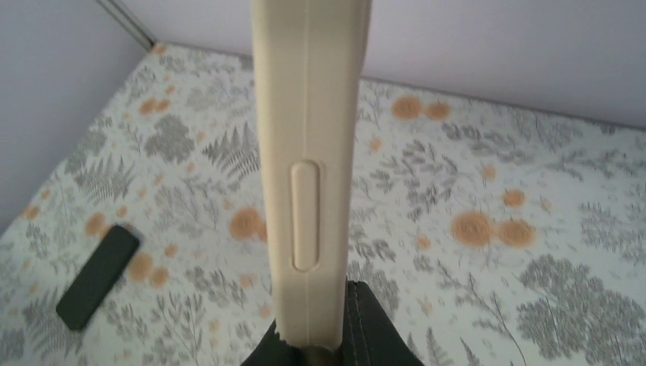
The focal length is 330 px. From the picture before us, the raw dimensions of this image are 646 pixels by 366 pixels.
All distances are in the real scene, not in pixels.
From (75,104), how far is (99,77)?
0.076 metres

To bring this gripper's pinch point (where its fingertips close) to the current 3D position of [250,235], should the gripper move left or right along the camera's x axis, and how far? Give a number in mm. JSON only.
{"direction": "left", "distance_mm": 99}

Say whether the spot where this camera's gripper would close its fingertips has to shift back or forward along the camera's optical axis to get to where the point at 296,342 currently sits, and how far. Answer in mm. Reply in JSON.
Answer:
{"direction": "back", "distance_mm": 32}

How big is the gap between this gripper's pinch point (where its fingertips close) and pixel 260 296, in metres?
0.318

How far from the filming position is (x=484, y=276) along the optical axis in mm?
320

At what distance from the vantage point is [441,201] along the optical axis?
0.365 metres

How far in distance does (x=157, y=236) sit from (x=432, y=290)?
1.270 feet

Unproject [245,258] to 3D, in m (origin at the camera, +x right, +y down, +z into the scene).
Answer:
(-0.100, 0.092, 0.416)

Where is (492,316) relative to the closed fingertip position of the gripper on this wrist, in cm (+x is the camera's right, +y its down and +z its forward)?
(15.5, 8.8, 20.8)

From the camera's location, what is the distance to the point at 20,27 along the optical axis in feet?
1.902

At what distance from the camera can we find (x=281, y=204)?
0.133ft

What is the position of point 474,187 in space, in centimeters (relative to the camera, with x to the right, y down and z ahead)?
(16.6, 0.2, 36.0)

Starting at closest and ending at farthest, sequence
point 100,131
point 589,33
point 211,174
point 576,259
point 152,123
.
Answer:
point 589,33 < point 576,259 < point 211,174 < point 152,123 < point 100,131

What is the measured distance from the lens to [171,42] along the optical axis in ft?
2.338

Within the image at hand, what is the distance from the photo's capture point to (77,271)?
1.646 ft

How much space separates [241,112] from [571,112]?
0.448 meters

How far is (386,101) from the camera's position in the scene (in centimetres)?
44.9

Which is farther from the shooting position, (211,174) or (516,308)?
(211,174)

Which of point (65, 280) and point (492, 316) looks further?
point (65, 280)

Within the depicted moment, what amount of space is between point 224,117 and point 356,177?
266mm

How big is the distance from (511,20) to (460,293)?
0.866 feet

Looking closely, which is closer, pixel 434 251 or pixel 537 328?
pixel 537 328

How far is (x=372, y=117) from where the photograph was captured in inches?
17.53

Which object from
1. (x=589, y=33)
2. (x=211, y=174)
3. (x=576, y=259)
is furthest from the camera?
(x=211, y=174)

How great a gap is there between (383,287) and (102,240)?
43.5 centimetres

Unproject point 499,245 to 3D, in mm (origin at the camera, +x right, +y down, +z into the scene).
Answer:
(176, 60, 328)

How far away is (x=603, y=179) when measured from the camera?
1.056ft
